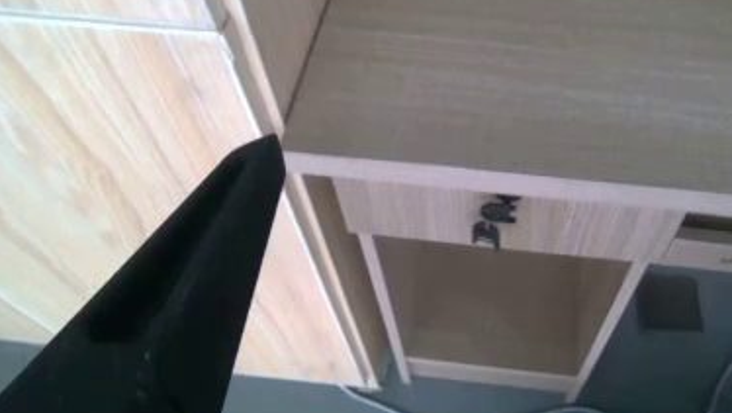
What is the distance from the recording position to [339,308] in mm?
782

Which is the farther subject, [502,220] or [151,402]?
[502,220]

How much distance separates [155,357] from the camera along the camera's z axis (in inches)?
3.41

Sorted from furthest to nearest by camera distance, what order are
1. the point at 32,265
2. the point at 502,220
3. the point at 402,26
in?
the point at 32,265
the point at 402,26
the point at 502,220

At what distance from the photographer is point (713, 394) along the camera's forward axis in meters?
1.018

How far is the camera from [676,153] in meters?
0.454

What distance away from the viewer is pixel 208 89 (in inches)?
18.10

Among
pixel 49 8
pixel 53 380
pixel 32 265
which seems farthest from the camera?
pixel 32 265

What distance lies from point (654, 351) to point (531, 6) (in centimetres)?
76.1

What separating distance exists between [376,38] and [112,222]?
32.2cm

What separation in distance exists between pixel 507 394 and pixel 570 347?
0.503ft

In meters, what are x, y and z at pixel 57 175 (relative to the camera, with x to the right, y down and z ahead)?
(-0.264, -0.028, 0.610)

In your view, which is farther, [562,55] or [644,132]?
[562,55]

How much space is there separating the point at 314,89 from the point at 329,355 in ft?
1.618

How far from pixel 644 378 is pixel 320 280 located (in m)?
0.658

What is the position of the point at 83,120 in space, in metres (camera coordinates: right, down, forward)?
(-0.210, -0.066, 0.526)

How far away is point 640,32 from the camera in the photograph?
52.2 centimetres

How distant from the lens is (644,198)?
17.73 inches

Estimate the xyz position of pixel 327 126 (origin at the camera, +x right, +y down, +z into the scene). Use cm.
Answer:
(-2.7, -6.1, 50.3)

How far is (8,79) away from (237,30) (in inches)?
7.33

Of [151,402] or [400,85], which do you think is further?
[400,85]

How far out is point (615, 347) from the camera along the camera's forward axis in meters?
1.085

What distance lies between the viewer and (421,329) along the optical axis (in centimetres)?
102.1
